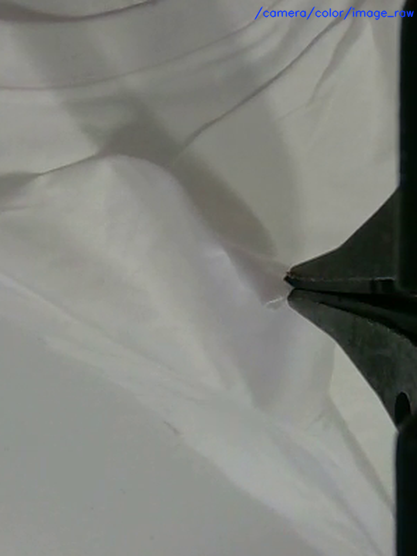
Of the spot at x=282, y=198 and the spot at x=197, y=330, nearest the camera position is the spot at x=282, y=198.
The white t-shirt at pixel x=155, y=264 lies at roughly 261 mm from the camera.
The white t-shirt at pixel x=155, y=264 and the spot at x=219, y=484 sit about 240 mm from each other.
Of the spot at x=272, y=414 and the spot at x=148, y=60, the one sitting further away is the spot at x=272, y=414.
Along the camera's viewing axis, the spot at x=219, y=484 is 429 mm out.
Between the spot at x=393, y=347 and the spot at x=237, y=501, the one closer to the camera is the spot at x=393, y=347.
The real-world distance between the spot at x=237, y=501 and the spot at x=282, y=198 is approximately 300 mm.
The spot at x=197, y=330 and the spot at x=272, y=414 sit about 105 mm from each other.
